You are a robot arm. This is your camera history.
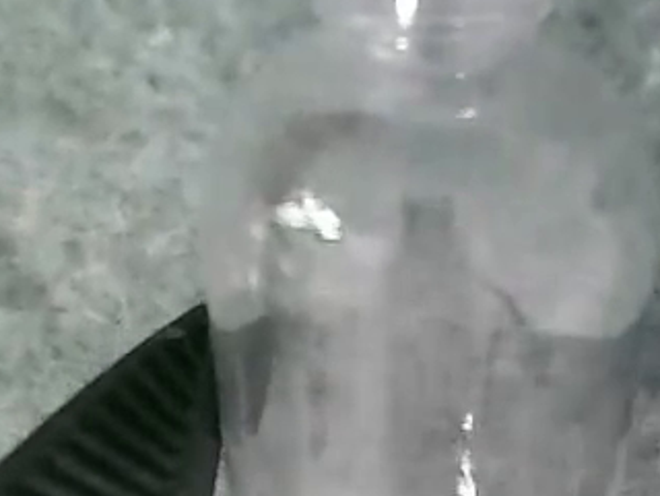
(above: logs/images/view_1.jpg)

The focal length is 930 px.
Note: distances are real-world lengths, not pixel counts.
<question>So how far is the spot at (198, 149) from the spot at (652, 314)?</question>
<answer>6.2 centimeters</answer>
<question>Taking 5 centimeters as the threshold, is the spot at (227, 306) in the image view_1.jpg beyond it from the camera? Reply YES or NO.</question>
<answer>YES</answer>
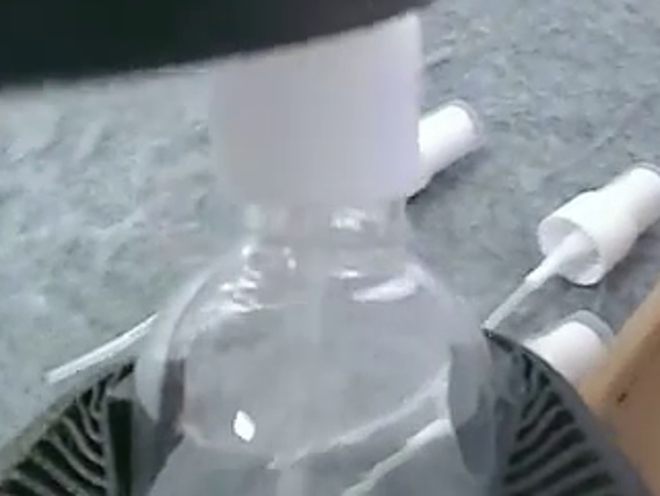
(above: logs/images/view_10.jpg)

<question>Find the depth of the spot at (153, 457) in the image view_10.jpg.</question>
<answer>Roughly 11.0 centimeters from the viewpoint.</answer>
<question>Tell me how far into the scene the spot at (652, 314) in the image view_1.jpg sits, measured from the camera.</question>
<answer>It's roughly 12.0 centimeters from the lens.</answer>
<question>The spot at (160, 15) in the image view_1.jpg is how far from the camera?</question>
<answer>It's roughly 10.9 centimeters from the lens.</answer>
